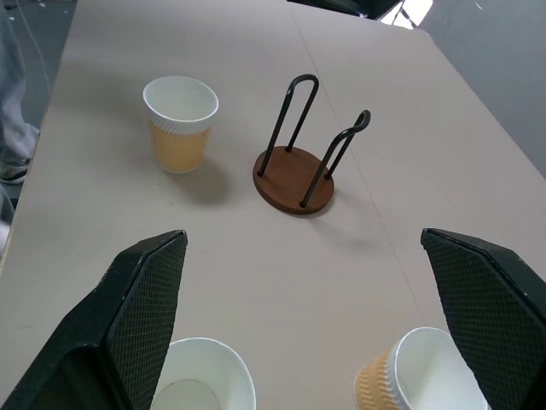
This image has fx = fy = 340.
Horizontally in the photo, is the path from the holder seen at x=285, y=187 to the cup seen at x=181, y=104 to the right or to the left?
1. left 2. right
1. left
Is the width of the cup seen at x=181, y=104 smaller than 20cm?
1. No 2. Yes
2. Yes
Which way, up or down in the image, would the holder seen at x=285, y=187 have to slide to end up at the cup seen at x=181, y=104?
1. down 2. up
2. up
